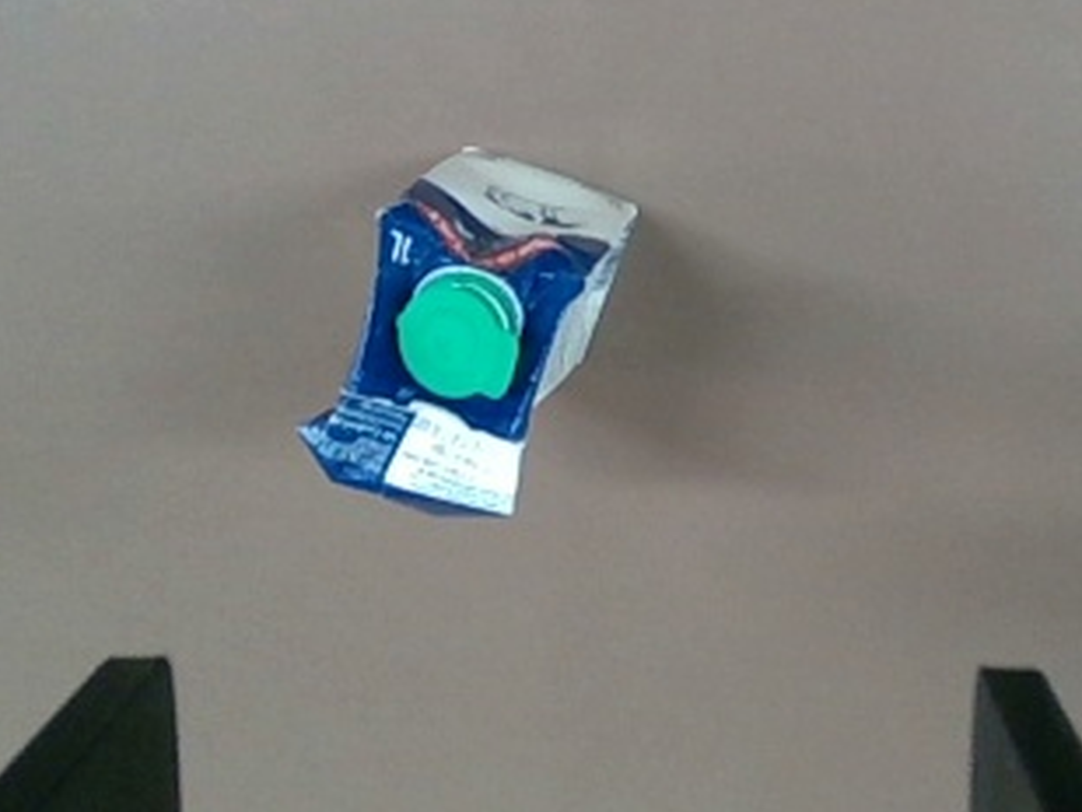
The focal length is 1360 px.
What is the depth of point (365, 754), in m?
0.582
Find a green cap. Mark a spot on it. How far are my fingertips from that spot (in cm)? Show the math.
Where the fingertips would meet: at (588, 701), depth ≈ 16.4 cm
Green cap: at (463, 316), depth ≈ 35.9 cm
Forward = object depth - fingertip depth = 35.9 - 16.4 = 19.5 cm
Right of the fingertips ≈ -4.6 cm
Down from the fingertips ≈ -3.1 cm
Distance = √(forward² + right² + down²) = √(19.5² + (-4.6)² + (-3.1)²) = 20.3 cm
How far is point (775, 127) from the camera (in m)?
0.545
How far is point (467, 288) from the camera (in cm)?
35.9
